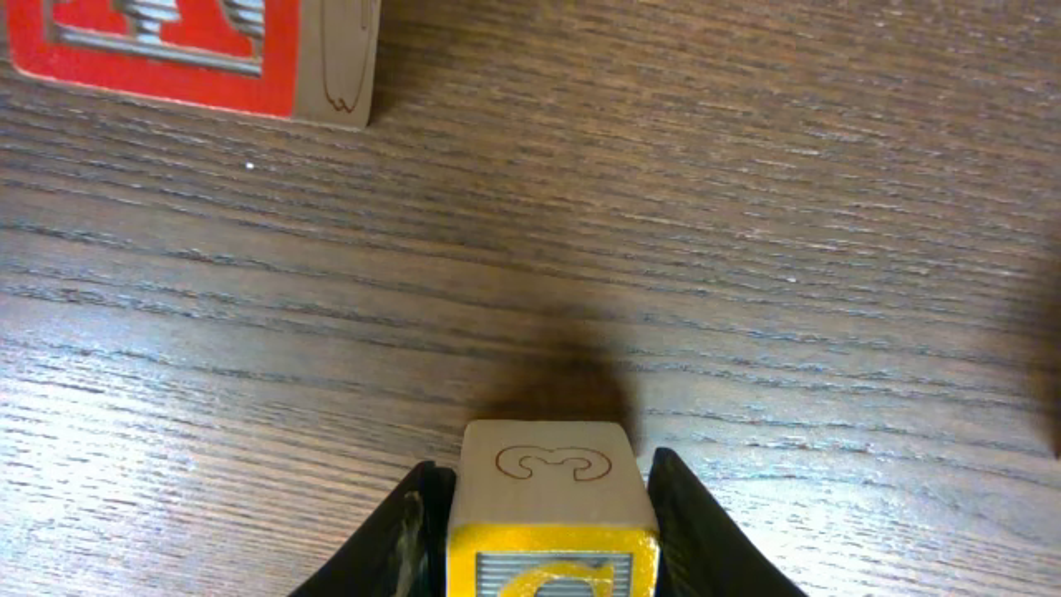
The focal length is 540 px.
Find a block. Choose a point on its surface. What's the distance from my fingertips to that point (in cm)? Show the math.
Where the fingertips would meet: pixel (525, 490), depth ≈ 9.5 cm
Block: pixel (554, 529), depth ≈ 7.3 cm
Forward = object depth - fingertip depth = 7.3 - 9.5 = -2.2 cm
Right of the fingertips ≈ 0.4 cm
Down from the fingertips ≈ -0.2 cm
Straight-line distance = sqrt(forward^2 + right^2 + down^2) = sqrt((-2.2)^2 + 0.4^2 + (-0.2)^2) = 2.2 cm
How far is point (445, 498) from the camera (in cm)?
9.1
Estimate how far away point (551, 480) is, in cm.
8.3
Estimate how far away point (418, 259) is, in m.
0.096
